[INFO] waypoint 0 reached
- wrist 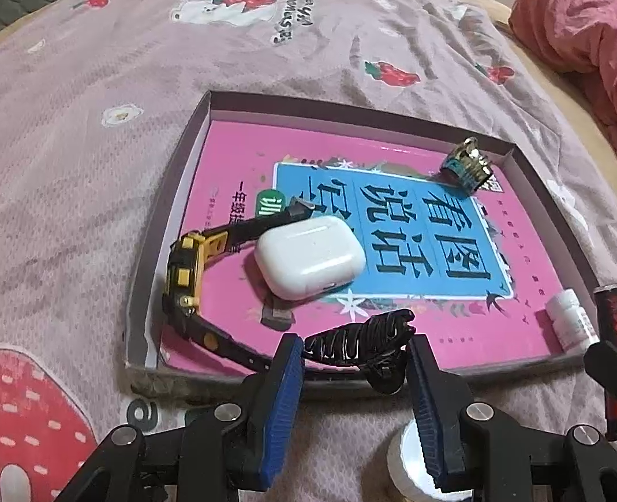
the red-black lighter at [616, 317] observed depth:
12 cm.
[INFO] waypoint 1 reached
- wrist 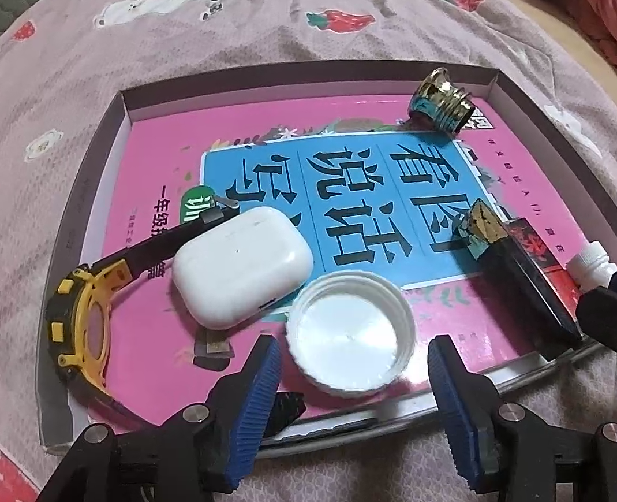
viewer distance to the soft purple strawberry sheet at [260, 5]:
33 cm.
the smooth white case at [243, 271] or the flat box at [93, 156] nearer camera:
The smooth white case.
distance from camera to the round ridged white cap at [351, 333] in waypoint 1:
14 cm.
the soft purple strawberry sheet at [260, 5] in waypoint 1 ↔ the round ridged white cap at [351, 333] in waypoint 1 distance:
37 cm.
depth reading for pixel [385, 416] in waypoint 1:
13 cm.
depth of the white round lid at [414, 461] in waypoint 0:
14 cm.
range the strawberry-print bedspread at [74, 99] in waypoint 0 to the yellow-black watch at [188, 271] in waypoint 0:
26 cm.
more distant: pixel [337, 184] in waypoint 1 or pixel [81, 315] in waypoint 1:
Pixel [337, 184] in waypoint 1.
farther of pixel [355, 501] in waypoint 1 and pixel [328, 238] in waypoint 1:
Pixel [328, 238] in waypoint 1.
